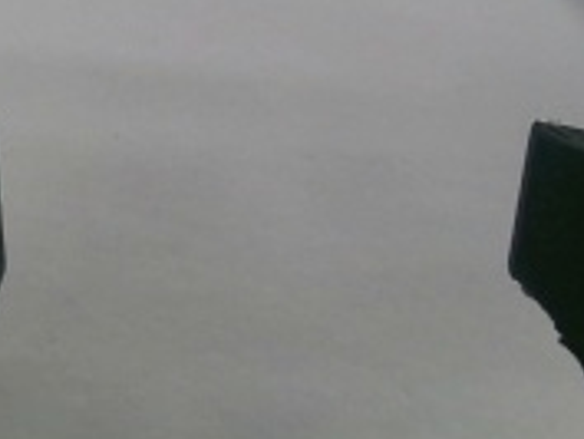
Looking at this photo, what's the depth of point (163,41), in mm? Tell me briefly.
About 172 mm.
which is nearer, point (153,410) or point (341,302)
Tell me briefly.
I'd say point (153,410).
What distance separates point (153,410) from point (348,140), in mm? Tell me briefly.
Close to 78 mm.
